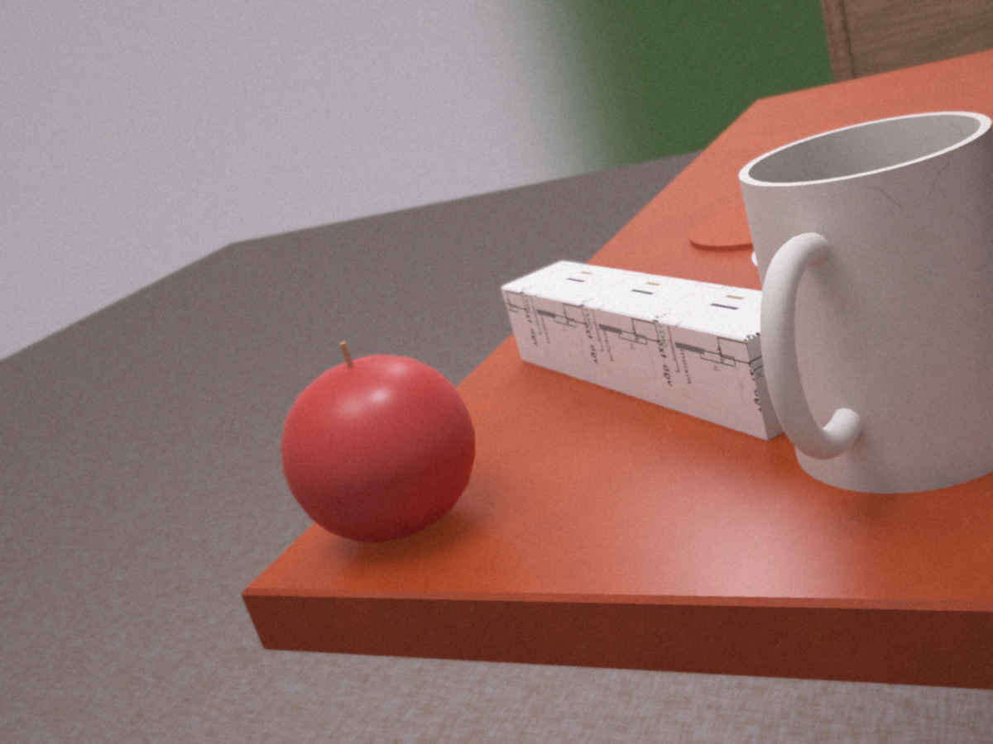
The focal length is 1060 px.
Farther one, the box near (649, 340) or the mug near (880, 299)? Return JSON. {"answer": "box"}
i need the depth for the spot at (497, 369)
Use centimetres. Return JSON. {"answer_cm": 57.5}
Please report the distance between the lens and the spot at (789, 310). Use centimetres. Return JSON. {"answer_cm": 30.9}
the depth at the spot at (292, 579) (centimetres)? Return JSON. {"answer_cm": 41.2}
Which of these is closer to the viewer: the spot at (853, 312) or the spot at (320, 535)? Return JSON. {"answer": "spot at (853, 312)"}
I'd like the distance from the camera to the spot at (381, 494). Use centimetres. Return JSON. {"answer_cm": 38.4}
